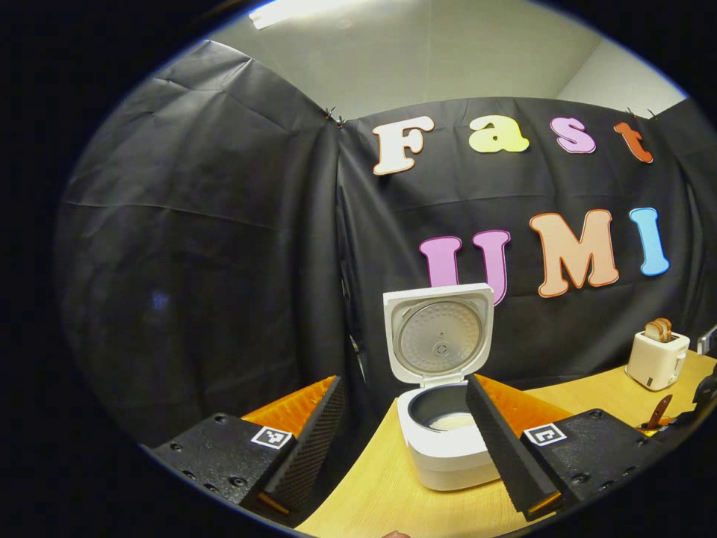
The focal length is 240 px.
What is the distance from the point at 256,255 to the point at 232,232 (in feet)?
0.31

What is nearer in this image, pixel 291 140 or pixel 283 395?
pixel 283 395

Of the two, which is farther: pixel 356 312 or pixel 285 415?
pixel 356 312

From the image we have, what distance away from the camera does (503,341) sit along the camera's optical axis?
0.63 m

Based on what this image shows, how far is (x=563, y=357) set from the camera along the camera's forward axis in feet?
1.70

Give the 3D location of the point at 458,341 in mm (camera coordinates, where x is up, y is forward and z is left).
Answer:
(-177, 454, -209)

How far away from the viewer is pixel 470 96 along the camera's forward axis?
77.0cm

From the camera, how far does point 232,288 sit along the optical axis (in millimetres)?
473

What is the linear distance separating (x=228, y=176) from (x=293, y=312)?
0.44 meters

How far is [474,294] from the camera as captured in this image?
0.42 metres

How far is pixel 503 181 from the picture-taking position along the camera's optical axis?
2.116ft

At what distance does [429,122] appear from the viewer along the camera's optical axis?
80.0 cm

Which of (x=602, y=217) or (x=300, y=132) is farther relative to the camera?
(x=300, y=132)

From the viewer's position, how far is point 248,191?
0.53 metres

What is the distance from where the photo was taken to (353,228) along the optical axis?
33.84 inches

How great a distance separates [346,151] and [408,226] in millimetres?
502

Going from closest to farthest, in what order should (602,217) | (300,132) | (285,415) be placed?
(285,415) < (602,217) < (300,132)

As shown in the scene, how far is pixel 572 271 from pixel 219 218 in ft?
3.16

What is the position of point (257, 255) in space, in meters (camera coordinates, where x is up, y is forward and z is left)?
(0.038, 0.552, 0.251)

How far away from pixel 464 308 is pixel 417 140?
78.9 centimetres

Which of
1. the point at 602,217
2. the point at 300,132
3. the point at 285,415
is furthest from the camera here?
the point at 300,132

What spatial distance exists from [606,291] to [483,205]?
0.55 metres

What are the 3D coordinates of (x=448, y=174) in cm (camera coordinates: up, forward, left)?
(39.1, 75.2, -31.0)
